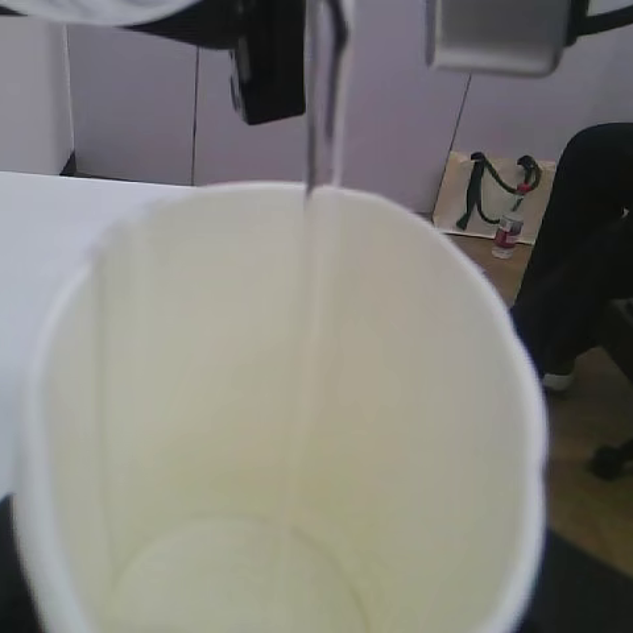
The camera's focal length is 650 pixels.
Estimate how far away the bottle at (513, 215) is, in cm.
208.5
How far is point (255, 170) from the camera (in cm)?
204.3
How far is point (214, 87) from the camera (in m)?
1.892
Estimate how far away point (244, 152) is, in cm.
200.8
